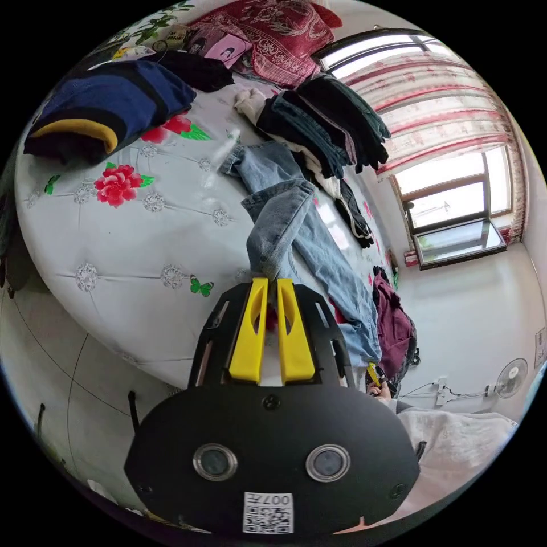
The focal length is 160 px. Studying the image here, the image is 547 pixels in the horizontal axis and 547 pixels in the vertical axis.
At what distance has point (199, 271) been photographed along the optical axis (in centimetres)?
22.4

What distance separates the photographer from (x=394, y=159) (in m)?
1.06

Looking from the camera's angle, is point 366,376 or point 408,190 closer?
point 366,376

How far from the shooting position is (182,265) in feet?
0.68

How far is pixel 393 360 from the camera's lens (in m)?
0.73

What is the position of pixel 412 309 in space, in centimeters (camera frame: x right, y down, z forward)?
(178.6, 41.1, 161.9)

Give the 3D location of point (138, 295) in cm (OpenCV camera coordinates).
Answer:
(-17.3, 2.2, 15.7)

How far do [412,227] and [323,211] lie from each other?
7.070 ft

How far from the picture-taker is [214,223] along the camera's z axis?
25.4 centimetres

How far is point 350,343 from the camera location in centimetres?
47.3

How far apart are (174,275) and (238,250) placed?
0.12 metres

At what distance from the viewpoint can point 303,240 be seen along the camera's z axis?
0.42 metres

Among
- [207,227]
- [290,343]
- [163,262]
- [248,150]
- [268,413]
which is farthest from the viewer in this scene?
[248,150]

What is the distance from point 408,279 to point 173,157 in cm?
266.6

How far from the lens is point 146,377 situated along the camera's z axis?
5.64 inches

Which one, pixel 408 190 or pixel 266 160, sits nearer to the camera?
pixel 266 160

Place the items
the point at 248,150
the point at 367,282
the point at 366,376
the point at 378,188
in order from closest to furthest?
1. the point at 248,150
2. the point at 366,376
3. the point at 367,282
4. the point at 378,188

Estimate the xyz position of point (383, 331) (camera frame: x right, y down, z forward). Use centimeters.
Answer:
(65.6, 32.2, 81.2)

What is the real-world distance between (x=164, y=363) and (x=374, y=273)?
3.820 feet

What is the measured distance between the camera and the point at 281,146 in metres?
0.37

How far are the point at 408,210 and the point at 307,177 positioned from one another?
2.05 m

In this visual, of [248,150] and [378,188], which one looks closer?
[248,150]

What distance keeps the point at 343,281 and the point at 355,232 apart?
1.240 ft
